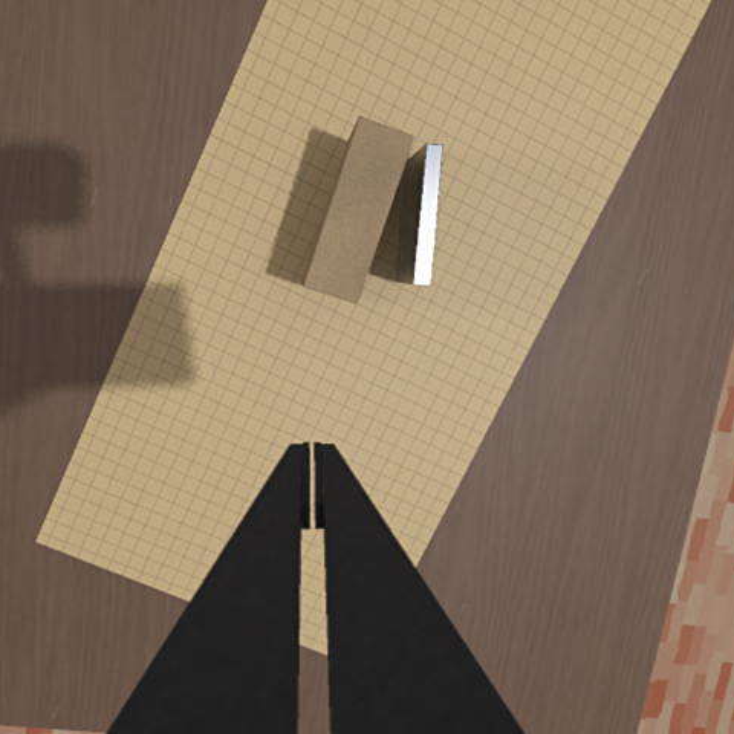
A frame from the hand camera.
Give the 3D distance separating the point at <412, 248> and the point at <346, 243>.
4.7 centimeters
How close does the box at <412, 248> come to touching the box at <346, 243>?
0.8 centimeters
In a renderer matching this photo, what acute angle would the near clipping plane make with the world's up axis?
78 deg
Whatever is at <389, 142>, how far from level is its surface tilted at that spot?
0 deg
